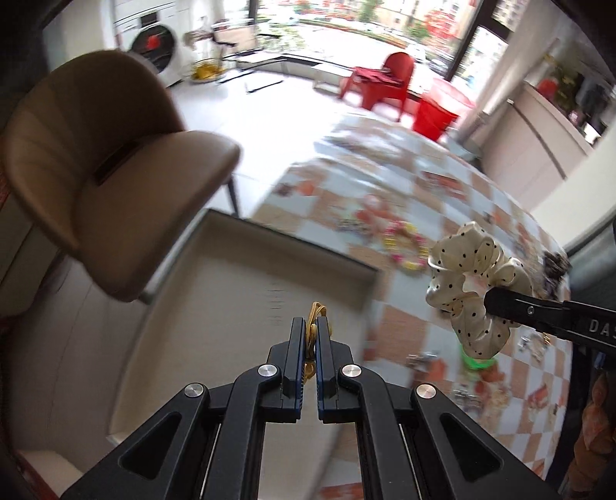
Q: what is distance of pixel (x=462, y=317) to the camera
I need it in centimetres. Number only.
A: 13.5
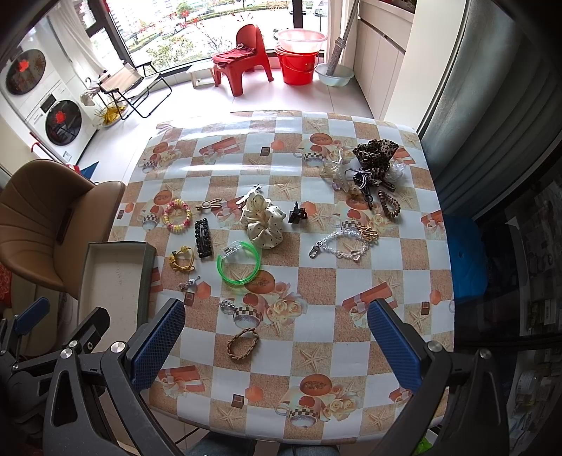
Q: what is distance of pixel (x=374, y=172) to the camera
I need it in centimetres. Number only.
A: 39.8
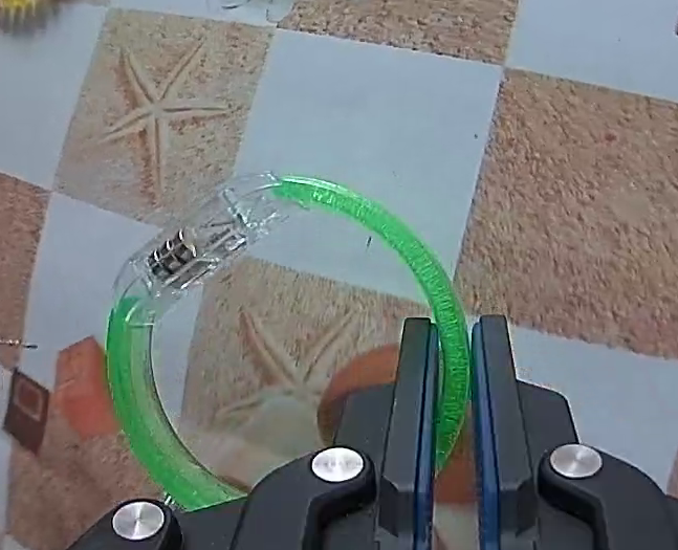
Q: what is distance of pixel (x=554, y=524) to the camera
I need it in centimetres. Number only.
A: 7.1
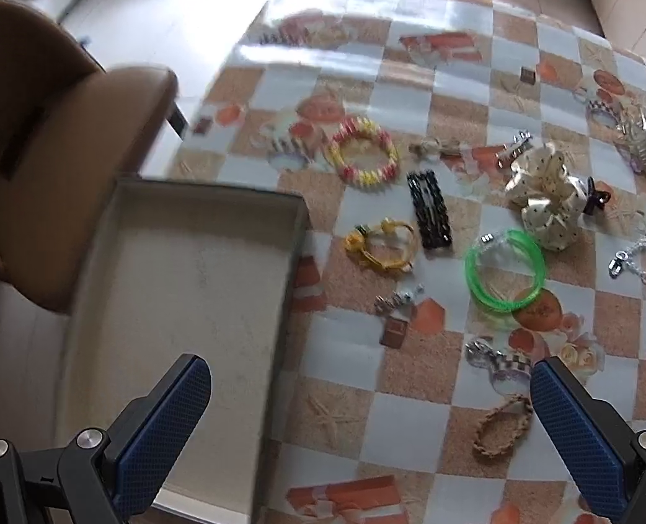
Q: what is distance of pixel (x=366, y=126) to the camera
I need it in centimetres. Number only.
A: 37.8
